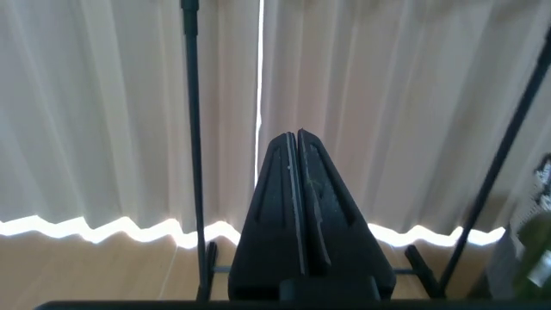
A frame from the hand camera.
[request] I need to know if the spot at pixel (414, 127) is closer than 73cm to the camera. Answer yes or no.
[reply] no
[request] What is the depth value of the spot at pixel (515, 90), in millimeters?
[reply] roughly 869mm
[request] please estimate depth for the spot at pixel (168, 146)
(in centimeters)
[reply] roughly 95.4cm
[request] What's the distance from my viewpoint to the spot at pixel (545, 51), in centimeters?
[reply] roughly 59.5cm
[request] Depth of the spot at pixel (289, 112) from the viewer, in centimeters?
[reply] roughly 90.0cm
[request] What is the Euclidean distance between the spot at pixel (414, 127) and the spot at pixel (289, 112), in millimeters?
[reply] roughly 421mm
